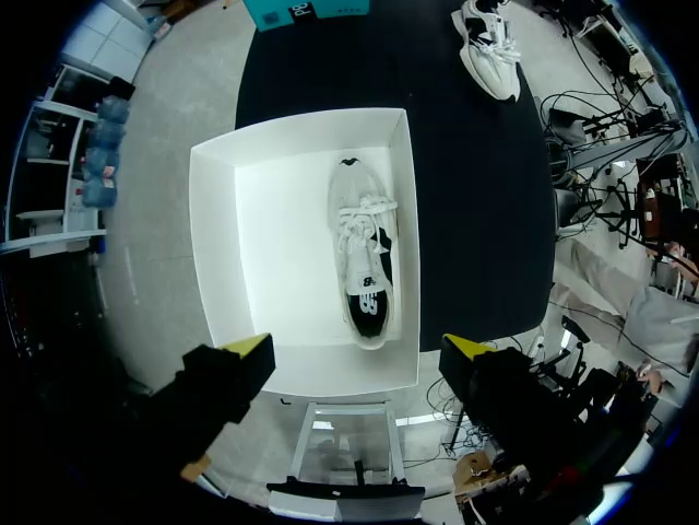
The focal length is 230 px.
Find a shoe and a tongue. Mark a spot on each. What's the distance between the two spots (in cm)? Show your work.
Shoe: pixel (360, 208), depth: about 32.1 cm
Tongue: pixel (360, 283), depth: about 31.0 cm
Difference in the image plane: about 10.5 cm
Depth difference = 32.1 - 31.0 = 1.1 cm
Total distance = sqrt(difference in the image plane^2 + depth difference^2) = sqrt(10.5^2 + 1.1^2) = 10.6 cm
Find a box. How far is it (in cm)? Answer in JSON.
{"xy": [260, 175], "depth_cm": 38.6}
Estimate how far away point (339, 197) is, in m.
0.335
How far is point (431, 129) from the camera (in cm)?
37.1
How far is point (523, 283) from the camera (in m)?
0.406
